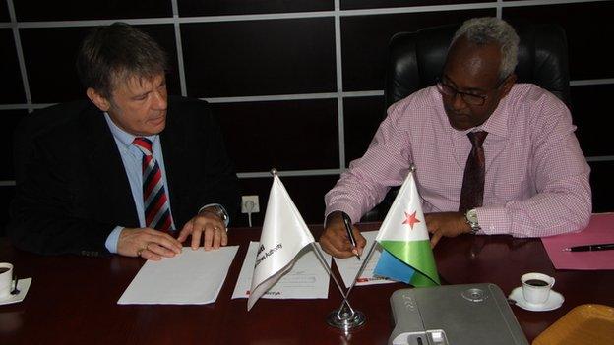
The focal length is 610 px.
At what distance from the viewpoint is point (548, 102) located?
77.7 inches

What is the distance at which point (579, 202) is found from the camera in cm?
171

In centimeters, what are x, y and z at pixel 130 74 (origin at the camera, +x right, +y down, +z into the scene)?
(-53, -29, 182)

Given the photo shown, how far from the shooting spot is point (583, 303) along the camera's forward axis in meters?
1.32

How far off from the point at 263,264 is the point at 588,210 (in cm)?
96

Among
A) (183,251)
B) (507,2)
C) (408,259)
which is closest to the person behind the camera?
(408,259)

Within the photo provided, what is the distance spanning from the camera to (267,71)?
3227 millimetres

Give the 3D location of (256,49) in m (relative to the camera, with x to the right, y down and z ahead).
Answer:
(-0.26, -0.64, 3.18)

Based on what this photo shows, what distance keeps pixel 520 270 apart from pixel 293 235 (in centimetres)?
57

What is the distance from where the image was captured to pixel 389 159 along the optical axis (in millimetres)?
2090

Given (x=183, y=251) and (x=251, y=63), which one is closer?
(x=183, y=251)

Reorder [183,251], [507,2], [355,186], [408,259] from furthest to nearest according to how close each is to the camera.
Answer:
[507,2] → [355,186] → [183,251] → [408,259]

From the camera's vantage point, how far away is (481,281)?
1.43 m

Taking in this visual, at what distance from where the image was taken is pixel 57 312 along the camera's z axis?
55.7 inches

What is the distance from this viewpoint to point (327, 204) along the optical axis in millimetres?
1906

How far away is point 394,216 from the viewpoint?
1356mm

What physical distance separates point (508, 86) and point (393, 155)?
0.44 metres

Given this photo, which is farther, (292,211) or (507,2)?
(507,2)

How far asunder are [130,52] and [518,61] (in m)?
1.26

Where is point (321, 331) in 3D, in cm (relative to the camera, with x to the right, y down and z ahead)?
(3, 33, 129)

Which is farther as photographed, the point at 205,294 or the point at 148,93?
the point at 148,93

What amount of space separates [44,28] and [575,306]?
2.86 metres

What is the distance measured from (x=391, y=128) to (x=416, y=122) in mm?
91
